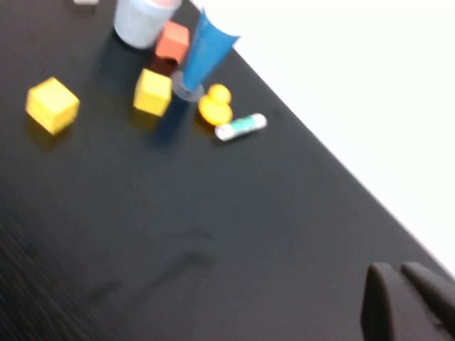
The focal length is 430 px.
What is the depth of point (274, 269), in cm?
54.7
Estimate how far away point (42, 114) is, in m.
0.474
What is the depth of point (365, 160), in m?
0.716
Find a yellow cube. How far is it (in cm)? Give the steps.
Position in the image: (53, 104)
Edge pixels: (37, 121), (66, 88)
Size in pixels = √((66 - 37)² + (121 - 88)²) = 44 px
Real size ≈ 5.0 cm
Distance = focal length · real size / size in pixels = 430 · 5.0 / 44 = 48.9 cm
